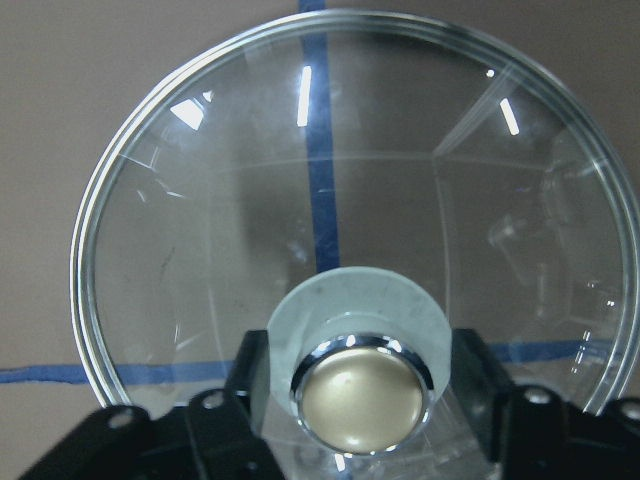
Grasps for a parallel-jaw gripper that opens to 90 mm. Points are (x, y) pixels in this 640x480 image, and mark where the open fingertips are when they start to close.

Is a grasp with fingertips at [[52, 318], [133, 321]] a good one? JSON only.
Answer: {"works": true}

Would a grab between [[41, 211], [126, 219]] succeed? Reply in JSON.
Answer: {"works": false, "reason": "slips"}

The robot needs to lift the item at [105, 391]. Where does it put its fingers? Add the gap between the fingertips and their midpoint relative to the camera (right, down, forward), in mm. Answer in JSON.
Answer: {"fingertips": [[52, 291], [119, 291]], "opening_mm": 30, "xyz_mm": [-104, 23, 201]}

